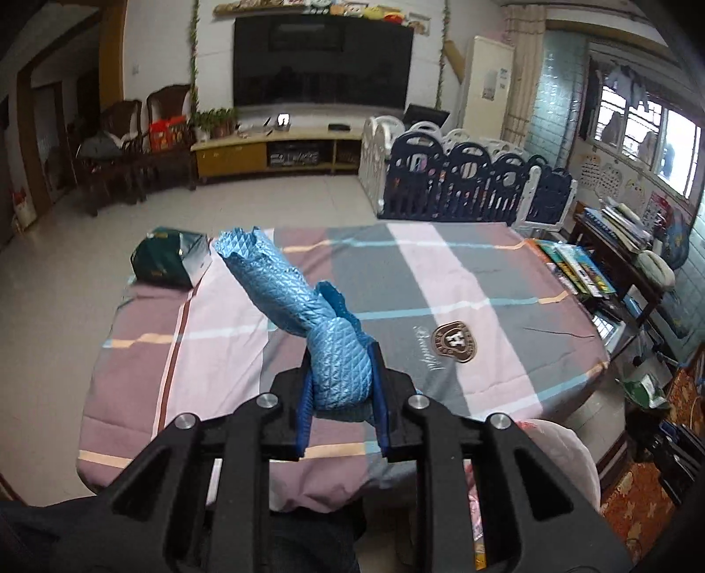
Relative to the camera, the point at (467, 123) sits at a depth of 211 cm.
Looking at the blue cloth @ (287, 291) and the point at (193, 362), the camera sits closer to the blue cloth @ (287, 291).
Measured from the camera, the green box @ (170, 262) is 42 cm away.
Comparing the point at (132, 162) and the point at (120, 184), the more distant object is the point at (120, 184).
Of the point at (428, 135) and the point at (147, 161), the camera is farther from the point at (147, 161).
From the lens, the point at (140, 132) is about 180 cm away.
